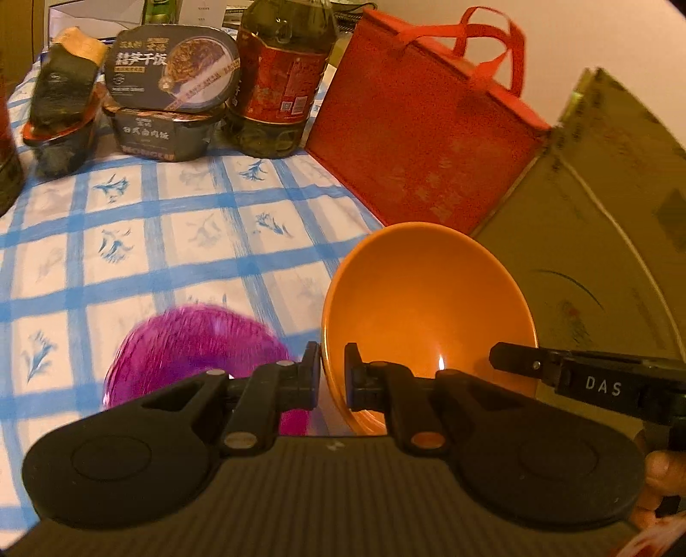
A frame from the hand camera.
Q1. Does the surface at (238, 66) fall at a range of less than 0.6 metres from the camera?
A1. yes

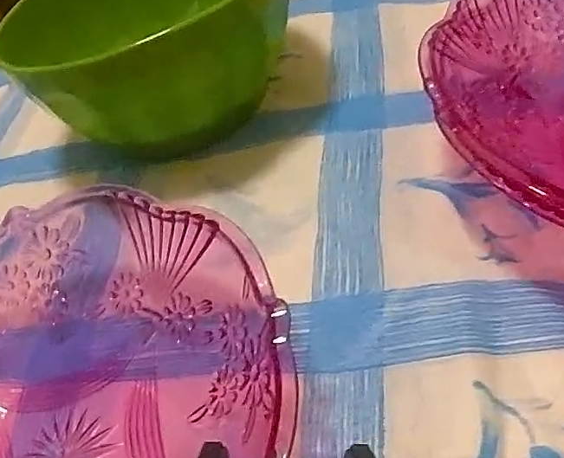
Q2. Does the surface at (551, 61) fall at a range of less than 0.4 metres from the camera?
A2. yes

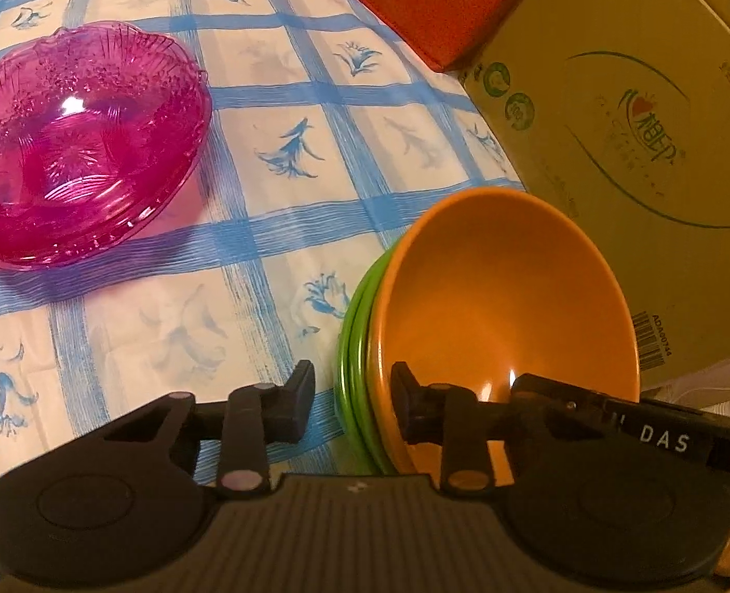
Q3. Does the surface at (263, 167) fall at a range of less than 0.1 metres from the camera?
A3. no

